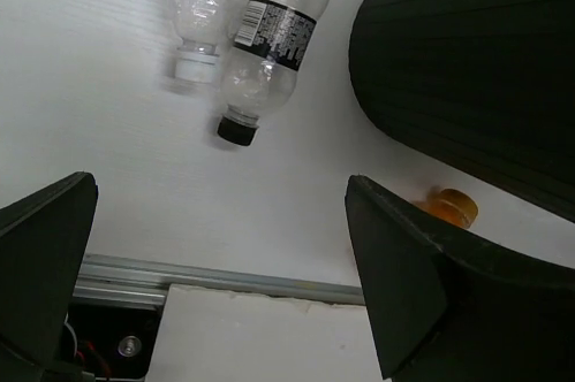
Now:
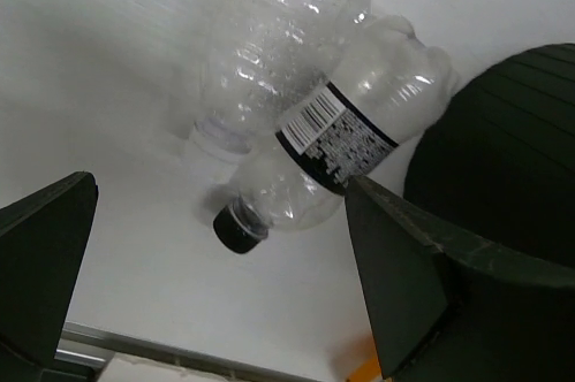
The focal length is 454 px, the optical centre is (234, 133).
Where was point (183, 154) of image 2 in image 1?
[178, 89]
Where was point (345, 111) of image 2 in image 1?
[267, 6]
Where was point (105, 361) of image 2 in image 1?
[164, 296]
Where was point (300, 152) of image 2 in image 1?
[250, 45]
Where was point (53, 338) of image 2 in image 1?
on the gripper
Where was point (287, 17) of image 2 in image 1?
out of view
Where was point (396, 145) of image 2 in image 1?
[313, 20]
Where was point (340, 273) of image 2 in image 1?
[328, 169]
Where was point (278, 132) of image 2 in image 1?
[232, 41]
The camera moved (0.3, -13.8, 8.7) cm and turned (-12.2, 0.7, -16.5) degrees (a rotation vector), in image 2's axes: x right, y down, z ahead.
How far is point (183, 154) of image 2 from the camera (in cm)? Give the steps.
Same point in image 1: (178, 89)
Lens distortion: small
With the camera's turn undone = (178, 89) rotated by (12.2, -0.7, 16.5) degrees = (199, -27)
Parallax in y = -27 - 154 = -181 px
Pixels from centre = -27 - 133 = -160 px
Depth = (focal length * move down - pixels from centre * move ahead) / parallax = (454 * (-13.8) - (-160) * 8.7) / (-181) = (-6265.2 - (-1392)) / (-181) = -4873.2 / (-181) = 26.9 cm
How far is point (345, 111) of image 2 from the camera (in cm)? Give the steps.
Same point in image 1: (267, 6)
Lens distortion: small
With the camera's turn undone = (267, 6) rotated by (12.2, -0.7, 16.5) degrees = (316, -89)
Parallax in y = -89 - 111 = -200 px
Pixels from centre = -89 - 133 = -222 px
Depth = (focal length * move down - pixels from centre * move ahead) / parallax = (454 * (-13.8) - (-222) * 8.7) / (-200) = (-6265.2 - (-1931.4)) / (-200) = -4333.8 / (-200) = 21.7 cm
